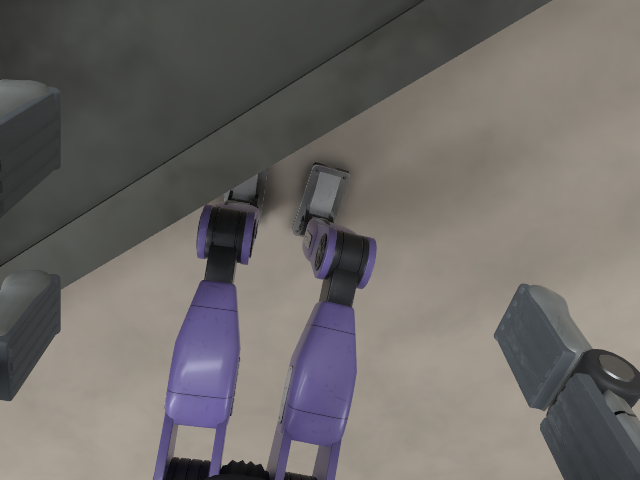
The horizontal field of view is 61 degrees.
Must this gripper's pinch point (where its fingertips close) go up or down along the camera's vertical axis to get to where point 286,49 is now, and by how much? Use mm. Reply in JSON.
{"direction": "up", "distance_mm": 128}

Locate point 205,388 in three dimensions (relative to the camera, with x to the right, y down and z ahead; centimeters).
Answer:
(-17.4, 22.6, 82.1)

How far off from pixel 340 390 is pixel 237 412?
104.6cm

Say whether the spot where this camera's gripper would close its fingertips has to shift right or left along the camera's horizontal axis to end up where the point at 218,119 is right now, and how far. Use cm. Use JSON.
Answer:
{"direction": "left", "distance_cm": 6.1}

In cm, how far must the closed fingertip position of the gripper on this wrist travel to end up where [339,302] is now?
75.7

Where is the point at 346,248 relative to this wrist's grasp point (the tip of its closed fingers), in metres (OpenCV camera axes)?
(0.052, 0.006, 0.757)

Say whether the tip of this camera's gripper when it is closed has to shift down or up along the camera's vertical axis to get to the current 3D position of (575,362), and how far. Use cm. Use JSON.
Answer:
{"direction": "down", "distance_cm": 2.2}

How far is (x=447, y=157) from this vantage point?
53.10 inches

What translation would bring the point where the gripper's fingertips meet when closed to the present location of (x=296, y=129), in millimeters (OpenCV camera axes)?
(-9, -82, 209)

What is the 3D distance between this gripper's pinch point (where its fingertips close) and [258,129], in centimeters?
22.6

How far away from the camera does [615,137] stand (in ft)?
4.362

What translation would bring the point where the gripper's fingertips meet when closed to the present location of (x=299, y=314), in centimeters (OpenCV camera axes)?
(-5.4, 21.2, 143.9)

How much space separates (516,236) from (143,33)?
130.9 centimetres

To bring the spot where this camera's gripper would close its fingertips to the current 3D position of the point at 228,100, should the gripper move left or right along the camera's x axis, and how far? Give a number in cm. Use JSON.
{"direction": "left", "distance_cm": 5.4}

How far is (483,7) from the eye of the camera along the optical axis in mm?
326

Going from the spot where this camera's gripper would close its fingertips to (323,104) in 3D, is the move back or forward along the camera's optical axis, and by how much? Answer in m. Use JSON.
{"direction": "forward", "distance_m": 0.200}

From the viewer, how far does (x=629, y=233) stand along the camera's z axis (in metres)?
1.470

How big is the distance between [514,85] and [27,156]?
51.18 inches

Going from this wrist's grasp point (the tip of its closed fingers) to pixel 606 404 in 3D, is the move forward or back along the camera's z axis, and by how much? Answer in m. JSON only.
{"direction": "back", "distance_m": 0.036}

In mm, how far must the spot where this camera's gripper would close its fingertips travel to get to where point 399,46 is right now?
230
